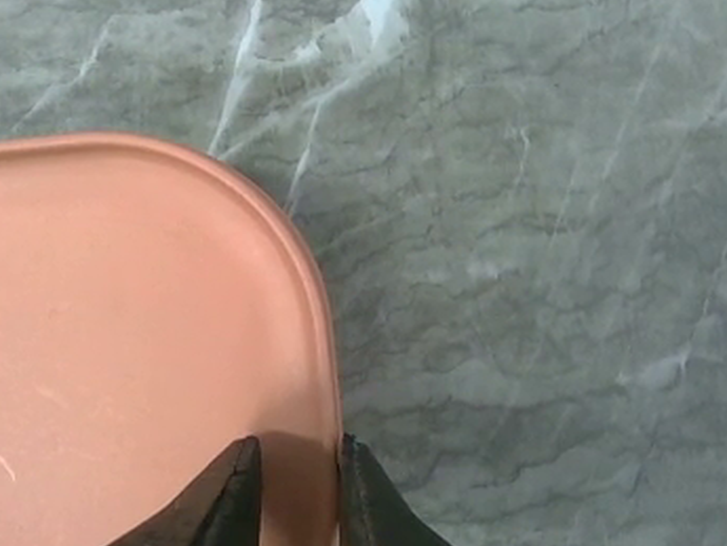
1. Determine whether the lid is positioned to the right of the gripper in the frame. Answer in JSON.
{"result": false}
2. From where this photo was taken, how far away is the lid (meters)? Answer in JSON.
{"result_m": 0.146}
